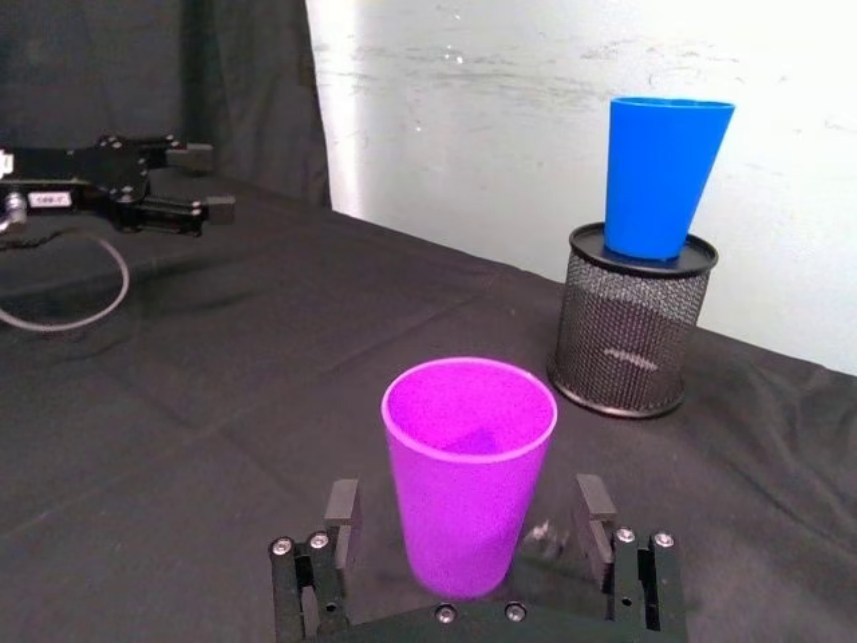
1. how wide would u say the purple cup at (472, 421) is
The purple cup at (472, 421): about 2.1in.
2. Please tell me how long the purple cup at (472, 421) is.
Maybe 3.7in.
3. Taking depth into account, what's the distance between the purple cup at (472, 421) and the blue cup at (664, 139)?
It's about 6.8in.
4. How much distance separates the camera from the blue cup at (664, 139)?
About 10.4in from the camera.
